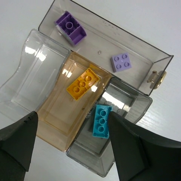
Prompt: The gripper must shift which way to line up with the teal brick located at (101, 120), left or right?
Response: Right

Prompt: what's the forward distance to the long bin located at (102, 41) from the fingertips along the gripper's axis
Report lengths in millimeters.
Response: 204 mm

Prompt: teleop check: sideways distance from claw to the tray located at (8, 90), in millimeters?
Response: 133 mm left

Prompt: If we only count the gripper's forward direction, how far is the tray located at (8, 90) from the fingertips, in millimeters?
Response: 124 mm

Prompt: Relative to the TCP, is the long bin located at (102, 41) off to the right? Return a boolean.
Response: True

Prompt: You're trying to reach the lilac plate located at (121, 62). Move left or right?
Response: Right

